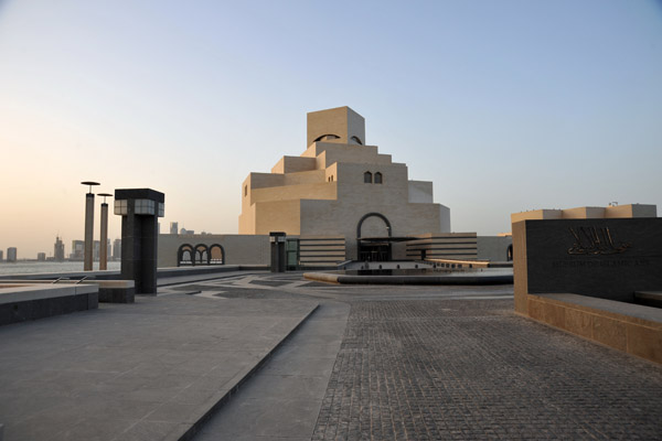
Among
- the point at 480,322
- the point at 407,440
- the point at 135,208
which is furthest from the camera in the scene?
the point at 135,208

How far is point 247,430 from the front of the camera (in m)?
3.96

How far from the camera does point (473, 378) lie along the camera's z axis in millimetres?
5434

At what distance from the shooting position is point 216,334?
25.5 feet

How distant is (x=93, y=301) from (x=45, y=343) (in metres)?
4.90

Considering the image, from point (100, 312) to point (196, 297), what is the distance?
4537mm

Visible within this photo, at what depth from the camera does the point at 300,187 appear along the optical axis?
197ft

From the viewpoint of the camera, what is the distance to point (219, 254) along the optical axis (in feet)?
186

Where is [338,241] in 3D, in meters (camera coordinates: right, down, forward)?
(0.94, 2.83, 52.53)

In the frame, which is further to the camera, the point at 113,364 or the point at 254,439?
the point at 113,364

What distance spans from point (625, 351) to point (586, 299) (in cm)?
257

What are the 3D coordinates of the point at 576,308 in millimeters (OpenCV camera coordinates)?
(5210, 1861, 8477)

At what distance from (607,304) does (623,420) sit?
5.01 metres

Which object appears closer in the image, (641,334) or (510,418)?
(510,418)

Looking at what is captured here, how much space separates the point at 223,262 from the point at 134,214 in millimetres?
35754

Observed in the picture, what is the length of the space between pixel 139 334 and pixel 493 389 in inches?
251

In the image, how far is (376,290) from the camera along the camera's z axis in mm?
18219

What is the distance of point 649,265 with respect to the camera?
1072 cm

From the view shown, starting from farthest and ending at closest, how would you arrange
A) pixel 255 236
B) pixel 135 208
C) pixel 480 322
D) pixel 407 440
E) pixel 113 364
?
pixel 255 236
pixel 135 208
pixel 480 322
pixel 113 364
pixel 407 440

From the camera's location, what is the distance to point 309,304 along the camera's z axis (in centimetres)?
1257

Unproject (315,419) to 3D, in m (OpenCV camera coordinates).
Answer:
(-0.17, 2.09, 4.20)

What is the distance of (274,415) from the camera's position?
4.34 metres

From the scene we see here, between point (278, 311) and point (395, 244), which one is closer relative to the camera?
point (278, 311)
